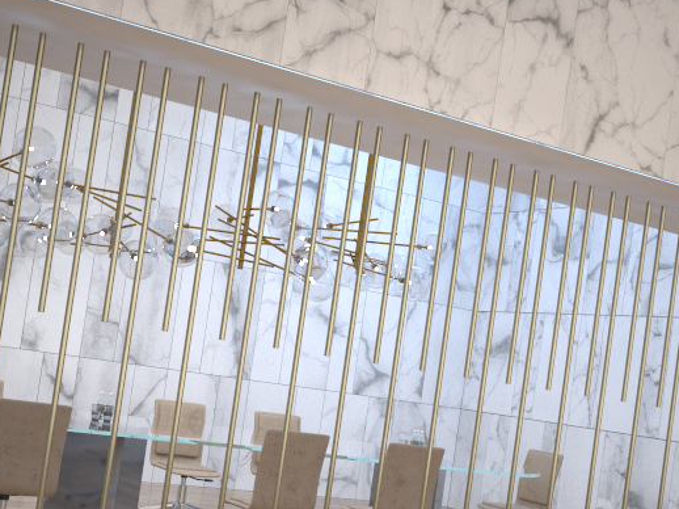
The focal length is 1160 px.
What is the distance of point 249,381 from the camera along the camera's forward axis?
13132mm

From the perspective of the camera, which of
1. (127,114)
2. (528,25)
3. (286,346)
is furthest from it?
(286,346)

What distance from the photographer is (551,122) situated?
16.6 feet

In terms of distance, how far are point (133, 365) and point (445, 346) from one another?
25.8 feet

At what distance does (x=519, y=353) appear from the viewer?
13.8 m

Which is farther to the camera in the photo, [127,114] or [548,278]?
[548,278]

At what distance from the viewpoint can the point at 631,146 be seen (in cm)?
528

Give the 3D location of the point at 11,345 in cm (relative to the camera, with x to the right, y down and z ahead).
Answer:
(-333, 93, 1179)

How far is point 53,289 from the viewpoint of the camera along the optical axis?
1203 centimetres

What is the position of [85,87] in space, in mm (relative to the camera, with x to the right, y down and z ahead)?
(-2637, -1728, 12274)

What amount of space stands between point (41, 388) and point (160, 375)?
51.6 inches

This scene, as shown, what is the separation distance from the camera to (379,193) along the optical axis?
1407 centimetres

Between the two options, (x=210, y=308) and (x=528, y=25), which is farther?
(x=210, y=308)

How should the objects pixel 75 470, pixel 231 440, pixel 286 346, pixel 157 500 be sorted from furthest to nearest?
1. pixel 286 346
2. pixel 157 500
3. pixel 75 470
4. pixel 231 440

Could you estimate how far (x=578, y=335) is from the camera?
1300cm

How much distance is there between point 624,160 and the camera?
5260 mm

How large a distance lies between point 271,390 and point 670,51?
855 cm

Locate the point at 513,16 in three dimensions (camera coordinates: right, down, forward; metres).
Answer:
(0.73, -0.99, 4.95)

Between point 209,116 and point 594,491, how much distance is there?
5.86 metres

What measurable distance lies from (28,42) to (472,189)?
1058cm

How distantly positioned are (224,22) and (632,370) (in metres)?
8.88

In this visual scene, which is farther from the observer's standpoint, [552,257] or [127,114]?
[552,257]

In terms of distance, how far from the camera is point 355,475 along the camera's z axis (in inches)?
544
